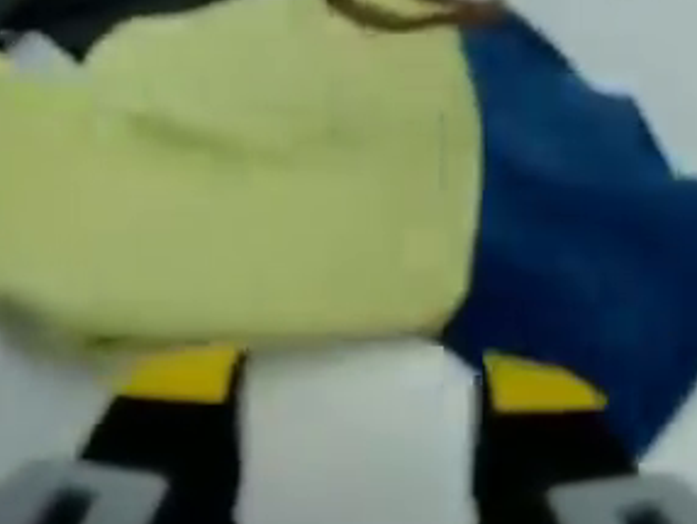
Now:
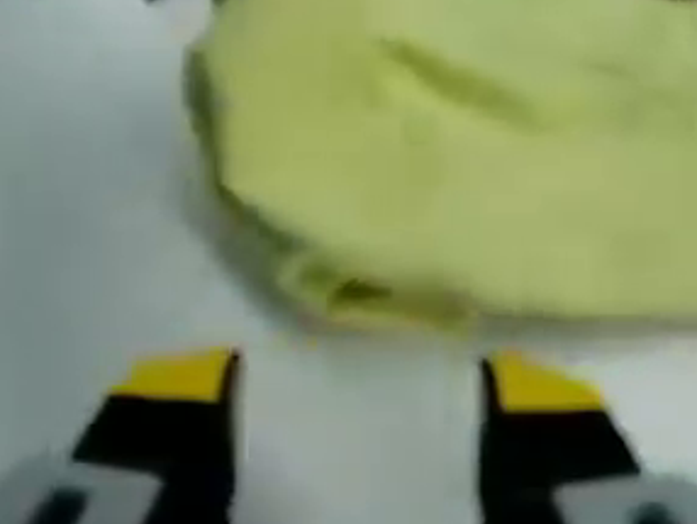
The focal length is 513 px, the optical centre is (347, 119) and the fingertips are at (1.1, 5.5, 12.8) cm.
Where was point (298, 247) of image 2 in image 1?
[45, 319]
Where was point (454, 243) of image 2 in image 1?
[163, 290]
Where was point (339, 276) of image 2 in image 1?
[88, 326]
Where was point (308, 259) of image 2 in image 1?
[59, 326]
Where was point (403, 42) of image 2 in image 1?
[138, 114]
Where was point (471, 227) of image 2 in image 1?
[185, 268]
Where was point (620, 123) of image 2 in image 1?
[325, 157]
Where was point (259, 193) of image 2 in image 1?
[1, 283]
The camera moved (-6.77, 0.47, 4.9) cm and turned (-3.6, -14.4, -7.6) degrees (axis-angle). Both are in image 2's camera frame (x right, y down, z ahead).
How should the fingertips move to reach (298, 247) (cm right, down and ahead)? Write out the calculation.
Match in image 1: (45, 319)
Lens distortion: too large to triangulate
Estimated depth ≈ 16.8 cm
Right of the camera = (x - centre x) × depth / focal length = (298 - 347) × 16.8 / 513 = -1.6 cm
Down from the camera = (y - centre y) × depth / focal length = (247 - 119) × 16.8 / 513 = 4.2 cm
Offset = (right, down, depth) - fingertips = (-1.6, 4.2, 16.8) - (1.1, 5.5, 12.8) = (-2.7, -1.3, 4.0) cm
Would closing now pinch that exact spot? no
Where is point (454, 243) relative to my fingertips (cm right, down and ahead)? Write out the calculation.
Match in image 1: (163, 290)
Lens distortion: too large to triangulate
Estimated depth ≈ 16.8 cm
Right of the camera ≈ 3.6 cm
Down from the camera ≈ 4.2 cm
Offset = (right, down, depth) - fingertips = (3.6, 4.2, 16.8) - (1.1, 5.5, 12.8) = (2.5, -1.3, 4.0) cm
Would closing now pinch that exact spot? no
